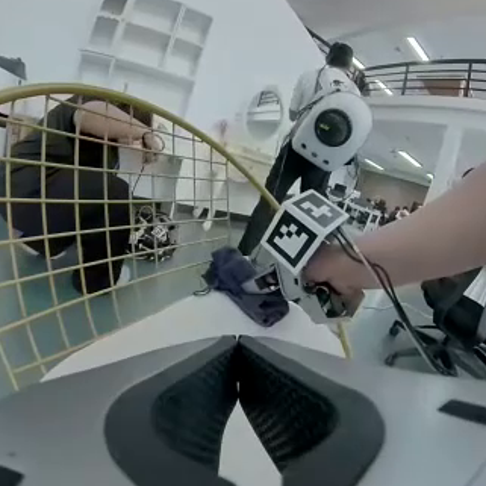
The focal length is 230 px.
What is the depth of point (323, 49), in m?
3.964
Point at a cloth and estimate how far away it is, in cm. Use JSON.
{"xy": [232, 268], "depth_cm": 39.9}
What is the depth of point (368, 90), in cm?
461.9
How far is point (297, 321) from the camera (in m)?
0.367
